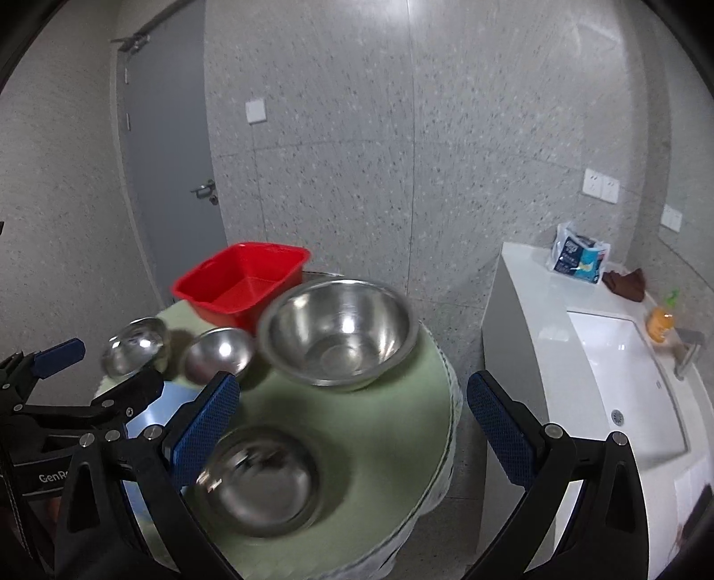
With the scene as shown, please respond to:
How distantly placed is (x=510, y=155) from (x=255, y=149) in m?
0.886

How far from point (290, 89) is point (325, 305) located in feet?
2.629

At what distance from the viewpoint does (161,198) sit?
48.06 inches

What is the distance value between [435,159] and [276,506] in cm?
89.3

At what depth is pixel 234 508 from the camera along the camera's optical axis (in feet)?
0.570

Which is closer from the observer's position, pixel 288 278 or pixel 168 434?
pixel 168 434

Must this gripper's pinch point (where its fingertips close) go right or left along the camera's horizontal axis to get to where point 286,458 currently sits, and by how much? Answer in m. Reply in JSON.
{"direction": "left", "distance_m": 0.060}

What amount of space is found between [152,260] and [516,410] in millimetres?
2045

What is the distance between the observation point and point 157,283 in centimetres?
161.1

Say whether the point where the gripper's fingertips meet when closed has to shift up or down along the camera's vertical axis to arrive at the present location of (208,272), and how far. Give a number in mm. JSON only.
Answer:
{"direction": "up", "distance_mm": 80}

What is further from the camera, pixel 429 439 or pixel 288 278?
pixel 288 278

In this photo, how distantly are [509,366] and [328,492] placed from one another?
57.5cm

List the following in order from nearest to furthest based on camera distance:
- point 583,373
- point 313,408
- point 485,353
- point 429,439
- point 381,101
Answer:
1. point 429,439
2. point 313,408
3. point 583,373
4. point 381,101
5. point 485,353

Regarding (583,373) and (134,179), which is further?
(134,179)

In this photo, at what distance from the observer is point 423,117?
27.35 inches

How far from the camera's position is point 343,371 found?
1.172 ft

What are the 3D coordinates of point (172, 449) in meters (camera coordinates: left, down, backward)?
(0.054, 0.047, -0.060)

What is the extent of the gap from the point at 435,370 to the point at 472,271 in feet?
2.238

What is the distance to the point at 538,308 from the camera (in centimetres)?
56.5

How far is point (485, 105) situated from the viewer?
2.003ft

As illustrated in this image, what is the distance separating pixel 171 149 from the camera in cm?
102.8

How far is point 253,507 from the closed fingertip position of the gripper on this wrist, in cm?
18.0

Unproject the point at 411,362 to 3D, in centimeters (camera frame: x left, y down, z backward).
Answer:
(-8.0, 9.3, -36.5)

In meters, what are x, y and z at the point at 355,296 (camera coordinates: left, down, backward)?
(-0.004, 0.004, -0.405)

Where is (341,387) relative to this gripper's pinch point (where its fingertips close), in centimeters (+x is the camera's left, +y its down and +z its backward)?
(1.3, 6.2, -15.4)

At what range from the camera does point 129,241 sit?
1354 millimetres

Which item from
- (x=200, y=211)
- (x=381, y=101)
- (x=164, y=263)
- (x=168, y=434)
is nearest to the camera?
(x=168, y=434)
